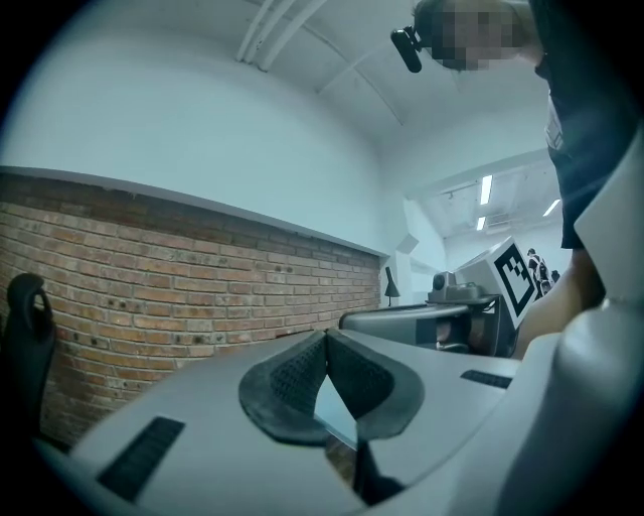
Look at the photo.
The distance from the camera to the point at [437, 233] minus the distance to the point at [315, 143] comes out to 3.07m.
The point at [315, 143] and the point at [437, 233] sit about 4.71m from each other.
Of the point at [363, 188] and the point at [304, 229], the shallower in depth is the point at [304, 229].
Measured from the camera, the point at [349, 269] is 1.24m away.
